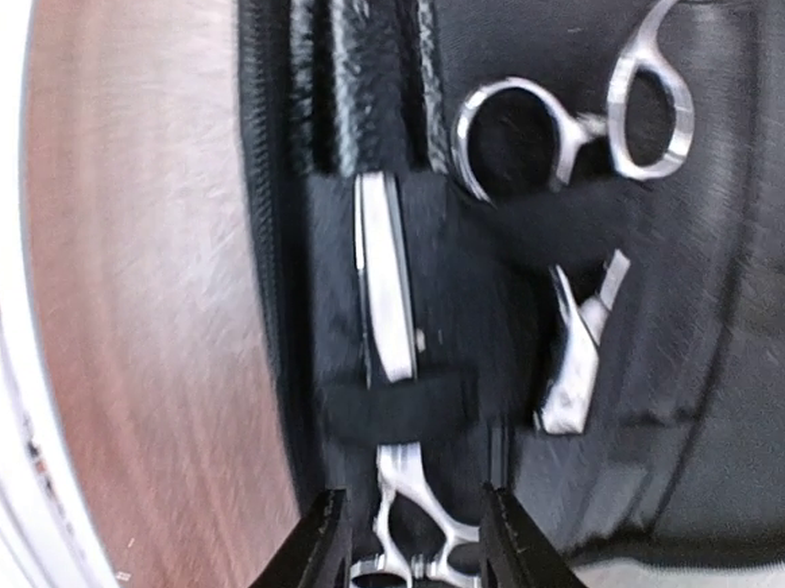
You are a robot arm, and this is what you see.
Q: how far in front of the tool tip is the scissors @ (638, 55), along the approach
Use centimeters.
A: ~2.8 centimeters
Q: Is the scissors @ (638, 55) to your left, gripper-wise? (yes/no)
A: no
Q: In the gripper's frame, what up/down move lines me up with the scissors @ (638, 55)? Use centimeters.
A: up: 9.5 centimeters
